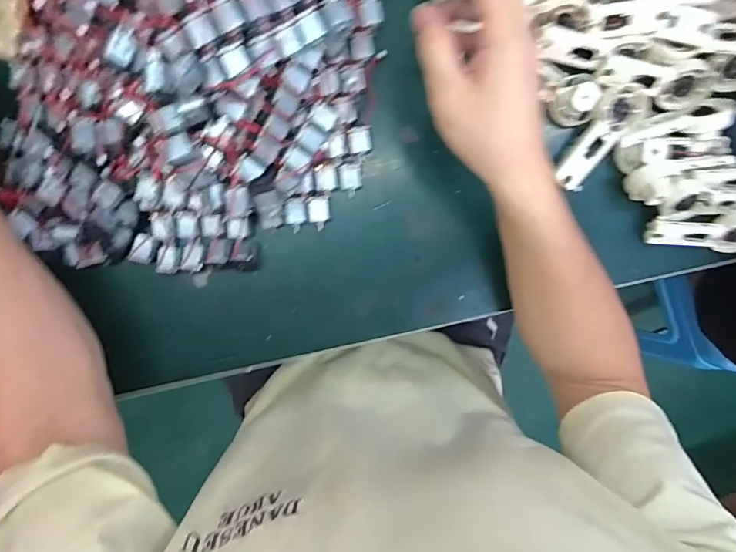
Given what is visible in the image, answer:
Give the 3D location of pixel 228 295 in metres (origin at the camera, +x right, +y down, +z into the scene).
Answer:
(-0.121, 0.017, 0.408)

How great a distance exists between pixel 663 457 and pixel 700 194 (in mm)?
220

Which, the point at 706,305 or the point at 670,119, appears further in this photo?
the point at 706,305

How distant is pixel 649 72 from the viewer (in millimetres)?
367

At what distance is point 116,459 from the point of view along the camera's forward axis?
0.321m

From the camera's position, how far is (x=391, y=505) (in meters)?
0.284

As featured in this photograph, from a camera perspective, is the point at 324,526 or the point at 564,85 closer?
the point at 324,526

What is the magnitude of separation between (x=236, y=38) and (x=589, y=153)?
0.290 m

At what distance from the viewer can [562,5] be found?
0.354 metres

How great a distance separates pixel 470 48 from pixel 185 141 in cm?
20.1

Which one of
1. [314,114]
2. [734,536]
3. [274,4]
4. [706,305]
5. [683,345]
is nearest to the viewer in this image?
[734,536]

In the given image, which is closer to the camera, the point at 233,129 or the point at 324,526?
the point at 324,526

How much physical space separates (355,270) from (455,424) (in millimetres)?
157

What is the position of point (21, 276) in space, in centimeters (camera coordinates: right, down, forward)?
(-24.0, 0.0, 33.1)

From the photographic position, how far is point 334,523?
273mm

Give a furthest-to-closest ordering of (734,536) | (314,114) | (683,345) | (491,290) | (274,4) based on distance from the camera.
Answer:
1. (683,345)
2. (491,290)
3. (314,114)
4. (274,4)
5. (734,536)

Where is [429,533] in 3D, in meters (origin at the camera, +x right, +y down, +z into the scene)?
(0.035, 0.147, 0.264)

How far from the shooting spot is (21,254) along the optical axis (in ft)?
1.099

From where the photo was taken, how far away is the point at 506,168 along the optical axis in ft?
0.943

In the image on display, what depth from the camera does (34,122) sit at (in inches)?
14.35

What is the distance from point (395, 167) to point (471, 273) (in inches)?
4.71

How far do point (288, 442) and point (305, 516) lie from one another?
0.097 metres

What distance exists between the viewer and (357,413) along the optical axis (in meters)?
0.388
